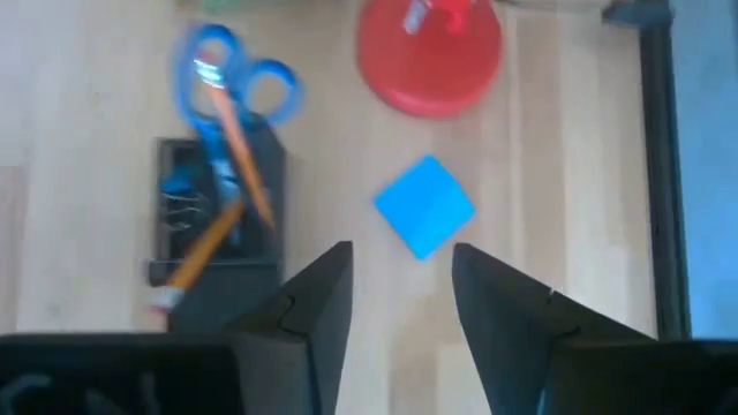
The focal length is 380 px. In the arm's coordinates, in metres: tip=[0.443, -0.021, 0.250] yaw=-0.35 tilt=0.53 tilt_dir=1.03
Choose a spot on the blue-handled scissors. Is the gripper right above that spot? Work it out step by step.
Blue-handled scissors: pixel (231, 80)
Going straight down, the gripper lands at: (349, 270)
Gap right in the picture: about -0.089 m
Gap up in the picture: about 0.128 m
Picture right, in the arm's axes = (cos(yaw), sin(yaw)) = (cos(-0.35), sin(-0.35)) = (0.939, -0.343)
Picture up, in the arm's axes = (-sin(yaw), cos(yaw)) = (0.343, 0.939)
Move = gap right * picture right + gap up * picture up = -0.089 * (0.939, -0.343) + 0.128 * (0.343, 0.939) = (-0.040, 0.151) m
Goal = tip + move = (0.443, -0.021) + (-0.040, 0.151) = (0.403, 0.130) m
Length of the move = sqrt((-0.040)^2 + 0.151^2) = 0.156 m
Lined up (within 0.02 m)? 0.156 >= 0.02, so no
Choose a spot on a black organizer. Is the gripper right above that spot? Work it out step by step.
Black organizer: pixel (173, 249)
Going straight down, the gripper lands at: (349, 270)
Gap right in the picture: about -0.154 m
Gap up in the picture: about 0.017 m
Picture right, in the arm's axes = (cos(yaw), sin(yaw)) = (cos(-0.35), sin(-0.35)) = (0.939, -0.343)
Picture up, in the arm's axes = (-sin(yaw), cos(yaw)) = (0.343, 0.939)
Move = gap right * picture right + gap up * picture up = -0.154 * (0.939, -0.343) + 0.017 * (0.343, 0.939) = (-0.139, 0.069) m
Goal = tip + move = (0.443, -0.021) + (-0.139, 0.069) = (0.304, 0.048) m
Length of the move = sqrt((-0.139)^2 + 0.069^2) = 0.155 m
Lined up (within 0.02 m)? 0.155 >= 0.02, so no
